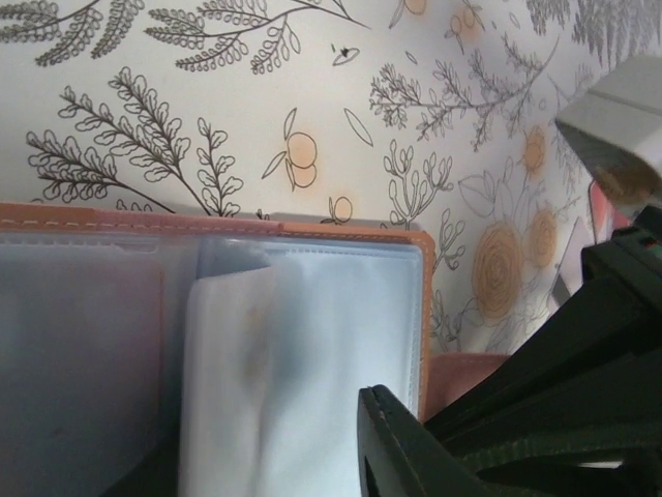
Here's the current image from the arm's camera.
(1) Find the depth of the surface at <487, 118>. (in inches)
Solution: roughly 6.7 inches
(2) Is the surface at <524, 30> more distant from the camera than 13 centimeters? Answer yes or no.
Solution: yes
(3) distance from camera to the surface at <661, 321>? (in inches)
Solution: roughly 5.1 inches
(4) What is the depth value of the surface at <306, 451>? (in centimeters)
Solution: roughly 11.1 centimeters
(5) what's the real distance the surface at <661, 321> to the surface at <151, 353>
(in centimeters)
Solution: roughly 13.3 centimeters
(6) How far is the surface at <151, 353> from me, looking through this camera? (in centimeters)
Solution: roughly 8.3 centimeters
